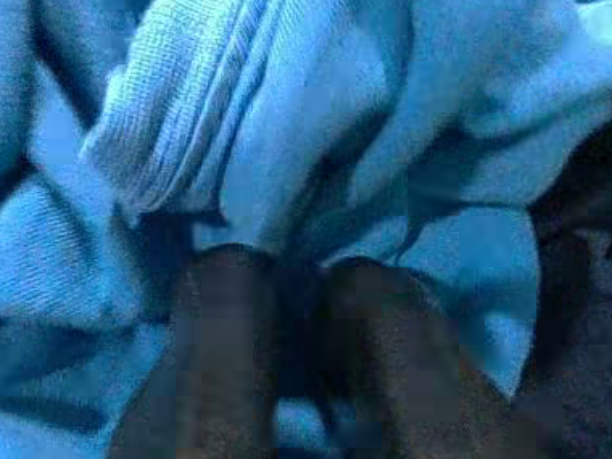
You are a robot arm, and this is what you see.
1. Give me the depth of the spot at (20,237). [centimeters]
8.2 cm
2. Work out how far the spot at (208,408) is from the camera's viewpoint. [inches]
2.4 in
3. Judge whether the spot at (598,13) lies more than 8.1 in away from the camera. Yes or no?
no
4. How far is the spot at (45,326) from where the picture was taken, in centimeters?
8.5 cm
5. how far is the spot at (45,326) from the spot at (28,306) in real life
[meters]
0.005 m
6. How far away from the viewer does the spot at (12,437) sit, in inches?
3.2 in
